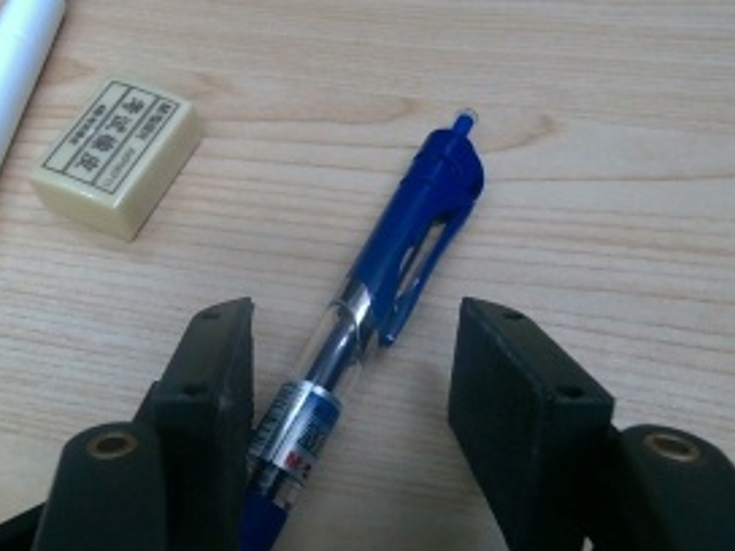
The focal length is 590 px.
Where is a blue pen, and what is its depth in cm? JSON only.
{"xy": [433, 198], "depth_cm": 11.6}
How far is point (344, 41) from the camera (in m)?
0.154
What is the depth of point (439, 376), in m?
0.113
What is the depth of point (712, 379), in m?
0.112
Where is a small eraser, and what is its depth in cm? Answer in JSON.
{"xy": [104, 174], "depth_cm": 12.0}
